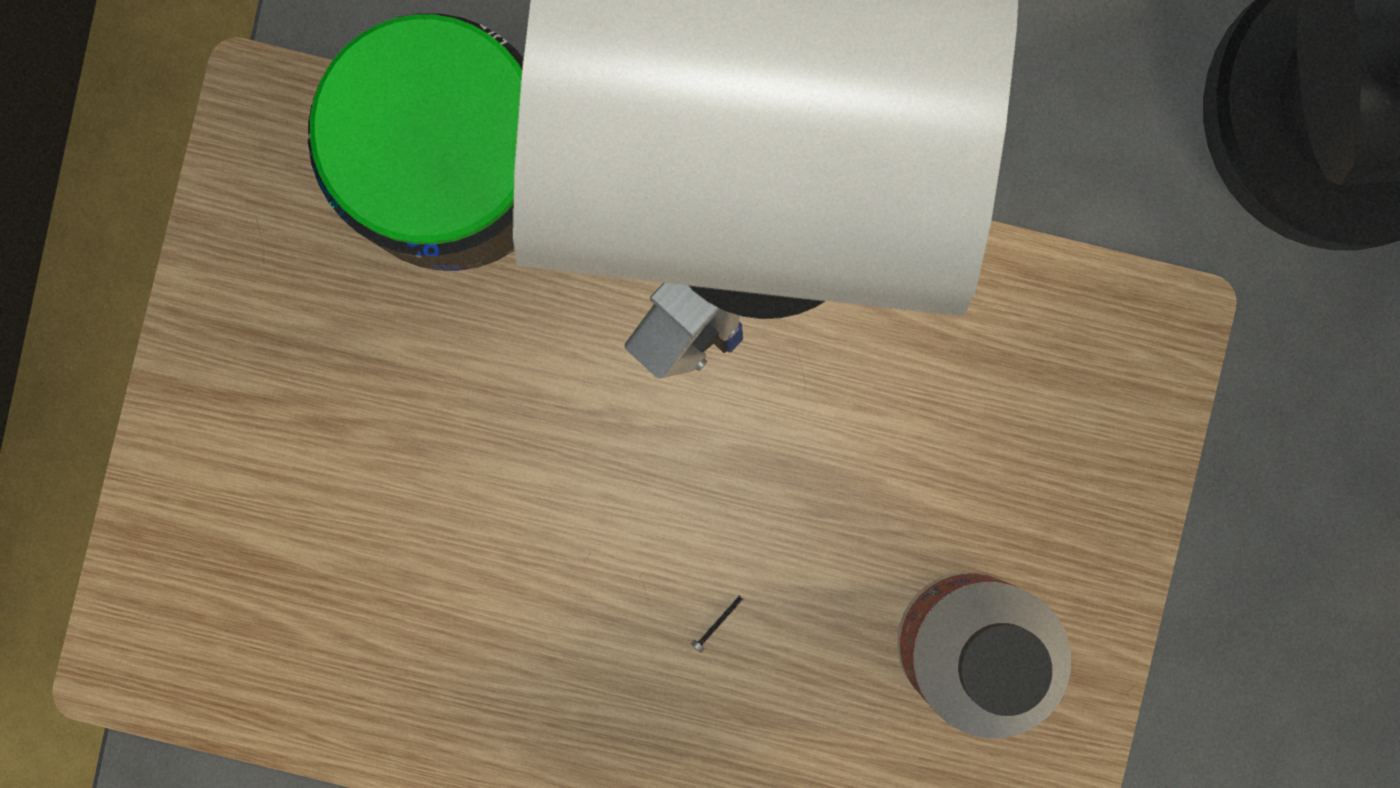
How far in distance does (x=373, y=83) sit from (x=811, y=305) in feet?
0.659

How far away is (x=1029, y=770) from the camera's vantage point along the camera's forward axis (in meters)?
1.012

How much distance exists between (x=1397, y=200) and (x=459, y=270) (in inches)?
13.74

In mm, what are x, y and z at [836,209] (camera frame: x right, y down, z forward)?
(31, -42, 614)

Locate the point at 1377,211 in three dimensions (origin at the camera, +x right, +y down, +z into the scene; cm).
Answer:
(24.9, -6.7, 98.4)

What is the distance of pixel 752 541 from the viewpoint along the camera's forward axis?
1014 millimetres

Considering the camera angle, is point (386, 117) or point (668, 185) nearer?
point (668, 185)

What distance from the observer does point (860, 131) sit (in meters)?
0.605

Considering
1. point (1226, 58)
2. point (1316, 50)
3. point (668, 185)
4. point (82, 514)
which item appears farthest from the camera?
point (82, 514)

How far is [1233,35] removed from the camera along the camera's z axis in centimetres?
98.8

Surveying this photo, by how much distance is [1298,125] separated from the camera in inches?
37.98

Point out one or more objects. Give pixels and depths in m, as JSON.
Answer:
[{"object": "bottle", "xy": [984, 654], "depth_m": 0.882}, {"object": "bolt", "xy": [717, 624], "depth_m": 1.010}]

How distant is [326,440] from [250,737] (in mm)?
116

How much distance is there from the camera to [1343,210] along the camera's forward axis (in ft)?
3.227

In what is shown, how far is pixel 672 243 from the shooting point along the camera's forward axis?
0.627 metres

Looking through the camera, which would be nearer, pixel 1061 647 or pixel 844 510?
pixel 1061 647

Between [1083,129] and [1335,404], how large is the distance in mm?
142

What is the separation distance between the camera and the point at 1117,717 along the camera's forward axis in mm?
1013
